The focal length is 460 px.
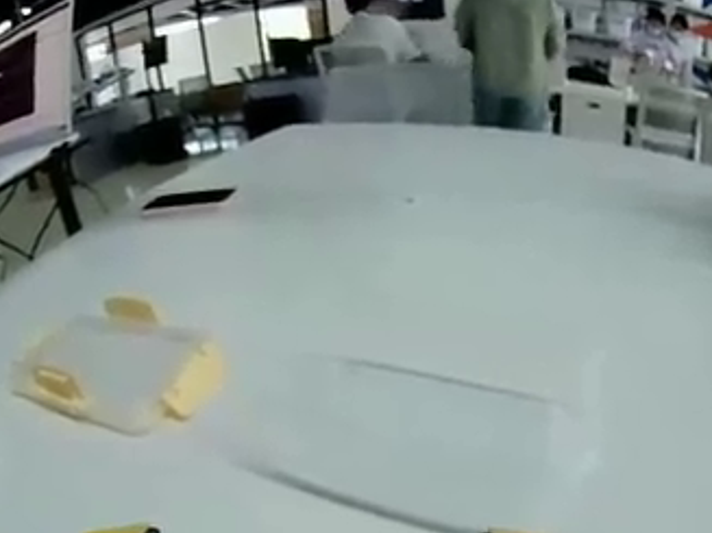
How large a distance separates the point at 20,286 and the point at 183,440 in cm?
42.3

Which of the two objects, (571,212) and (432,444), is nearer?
(432,444)

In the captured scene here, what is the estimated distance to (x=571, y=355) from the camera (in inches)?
12.29

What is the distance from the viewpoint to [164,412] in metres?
0.28

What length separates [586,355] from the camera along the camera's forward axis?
1.021 feet

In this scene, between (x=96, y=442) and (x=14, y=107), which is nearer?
(x=96, y=442)

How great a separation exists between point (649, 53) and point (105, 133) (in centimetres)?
581.9

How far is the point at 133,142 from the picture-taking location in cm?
464.8

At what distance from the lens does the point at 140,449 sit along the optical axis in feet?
0.82

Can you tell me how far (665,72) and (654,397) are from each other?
4708mm

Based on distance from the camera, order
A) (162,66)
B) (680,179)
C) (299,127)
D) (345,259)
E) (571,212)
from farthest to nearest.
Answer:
(162,66)
(299,127)
(680,179)
(571,212)
(345,259)

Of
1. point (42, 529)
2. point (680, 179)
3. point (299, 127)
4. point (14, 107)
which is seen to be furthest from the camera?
point (299, 127)

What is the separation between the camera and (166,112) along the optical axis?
15.479ft

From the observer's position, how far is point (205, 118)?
4753 millimetres

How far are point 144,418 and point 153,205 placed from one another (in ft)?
1.69

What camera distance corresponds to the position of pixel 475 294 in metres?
0.39

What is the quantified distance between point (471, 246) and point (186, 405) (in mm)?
328

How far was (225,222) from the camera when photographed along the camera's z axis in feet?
1.96

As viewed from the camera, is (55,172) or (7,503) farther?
(55,172)

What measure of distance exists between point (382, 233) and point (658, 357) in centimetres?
32.1

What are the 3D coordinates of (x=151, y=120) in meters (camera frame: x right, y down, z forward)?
(-2.233, -1.715, 4.658)

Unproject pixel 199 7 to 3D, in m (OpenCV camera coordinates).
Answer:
(-1.644, -2.994, 4.406)

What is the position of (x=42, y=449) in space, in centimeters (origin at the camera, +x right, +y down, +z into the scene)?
(-21.7, 12.1, 24.7)
